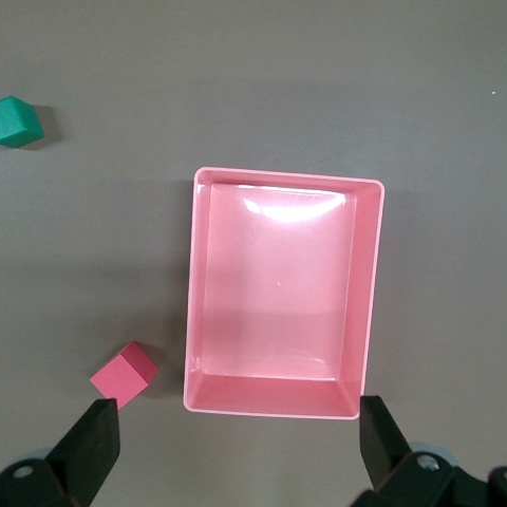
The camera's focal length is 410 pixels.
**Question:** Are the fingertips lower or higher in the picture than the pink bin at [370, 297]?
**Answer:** lower

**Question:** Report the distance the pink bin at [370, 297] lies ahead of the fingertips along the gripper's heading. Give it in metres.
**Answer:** 0.373

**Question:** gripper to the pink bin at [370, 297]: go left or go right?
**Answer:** right

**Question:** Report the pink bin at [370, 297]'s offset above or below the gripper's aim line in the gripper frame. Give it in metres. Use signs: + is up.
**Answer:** -0.040

